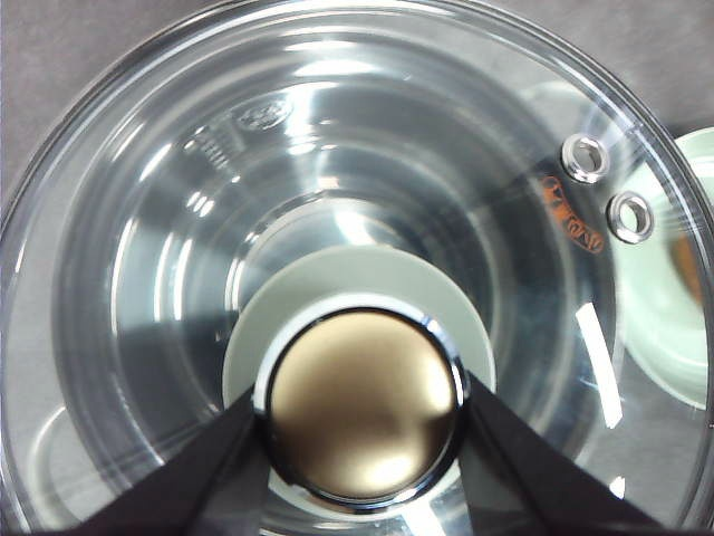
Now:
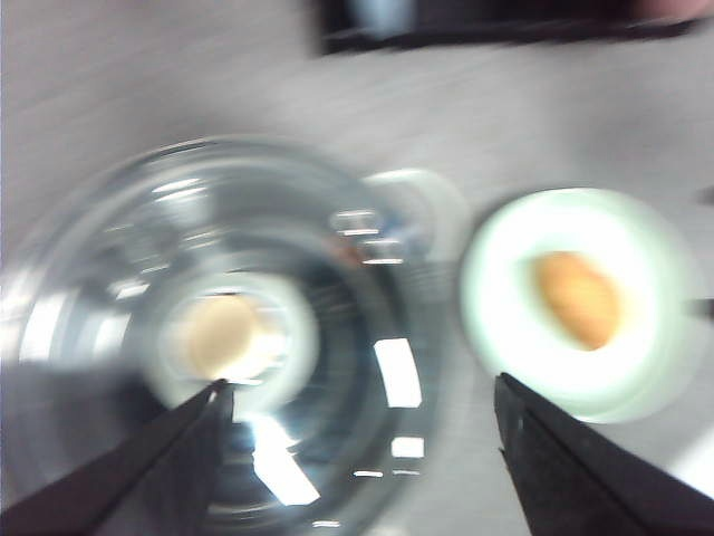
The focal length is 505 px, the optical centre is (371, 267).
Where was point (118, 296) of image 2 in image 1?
[195, 214]
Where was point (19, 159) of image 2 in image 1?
[80, 24]
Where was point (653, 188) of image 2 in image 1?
out of view
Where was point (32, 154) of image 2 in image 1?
[95, 19]
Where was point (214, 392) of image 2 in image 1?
on the gripper
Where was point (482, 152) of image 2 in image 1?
[642, 63]
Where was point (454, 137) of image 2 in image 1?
[609, 40]
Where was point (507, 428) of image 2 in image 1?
on the gripper
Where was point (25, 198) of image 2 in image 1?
[86, 74]
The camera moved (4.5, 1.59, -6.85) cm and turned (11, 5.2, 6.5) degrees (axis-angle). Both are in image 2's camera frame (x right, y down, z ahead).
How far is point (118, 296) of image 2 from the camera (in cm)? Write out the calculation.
In image 1: (195, 214)
Lens distortion: small
Without the rotation = (195, 214) rotated by (-11, -5.2, -6.5) degrees = (142, 335)
Disparity in y = 335 - 296 = 39 px
Pixels from centre = 335 - 267 = 68 px
Depth = (focal length * move down - pixels from centre * move ahead) / disparity = (505 * 1.59 - 68 * (-6.85)) / 39 = (802.95 - (-465.8)) / 39 = 1268.75 / 39 = 32.5 cm
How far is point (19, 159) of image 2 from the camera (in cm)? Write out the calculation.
In image 1: (80, 24)
Lens distortion: small
Without the rotation = (80, 24) rotated by (-11, -5.2, -6.5) degrees = (17, 160)
Disparity in x = 17 - 19 = -2 px, too small to triangulate
Estimated depth: about 42.1 cm
